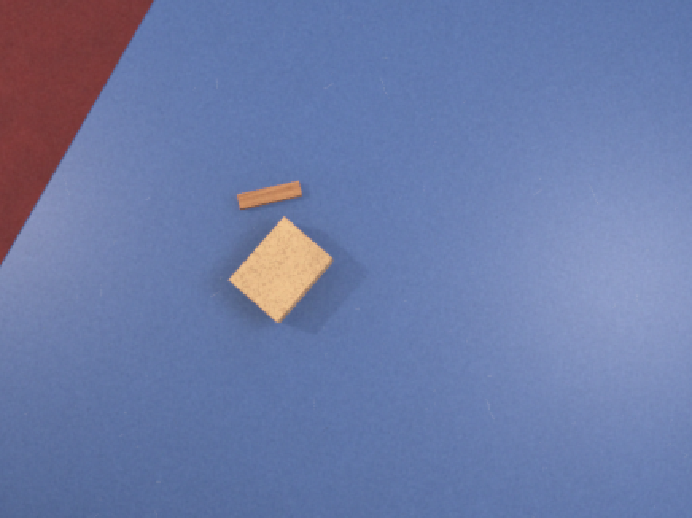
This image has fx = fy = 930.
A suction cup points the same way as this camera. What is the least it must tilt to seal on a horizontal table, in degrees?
4
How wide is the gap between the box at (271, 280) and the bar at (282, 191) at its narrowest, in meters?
0.021
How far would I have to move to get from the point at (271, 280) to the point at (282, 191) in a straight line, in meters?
0.094
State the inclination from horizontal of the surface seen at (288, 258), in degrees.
0
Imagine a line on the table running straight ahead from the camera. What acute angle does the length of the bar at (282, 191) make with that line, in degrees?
76
